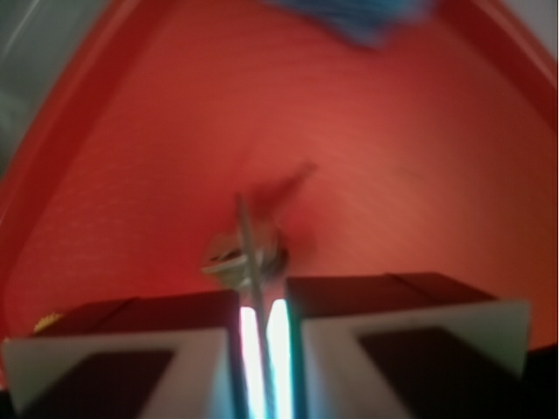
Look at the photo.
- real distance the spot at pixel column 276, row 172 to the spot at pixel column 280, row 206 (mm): 14
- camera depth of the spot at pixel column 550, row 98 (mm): 101
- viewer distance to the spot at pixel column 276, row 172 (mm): 117
